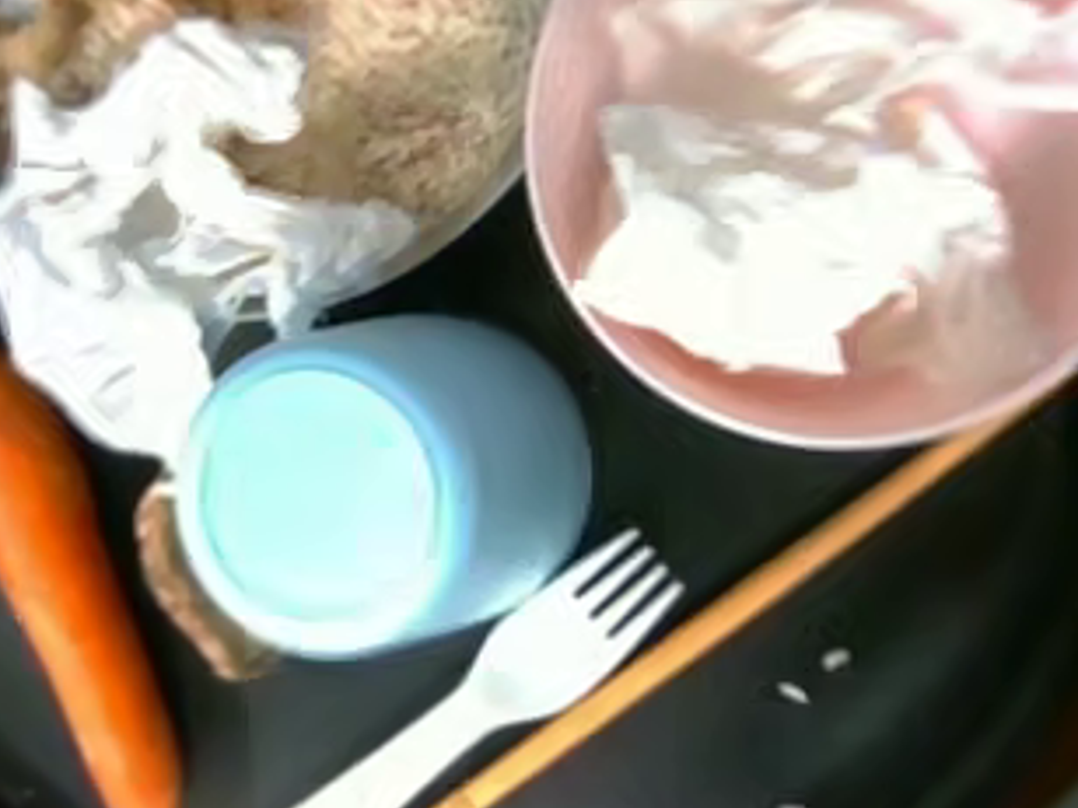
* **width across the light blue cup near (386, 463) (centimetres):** 5.8
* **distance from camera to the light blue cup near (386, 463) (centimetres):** 19.8
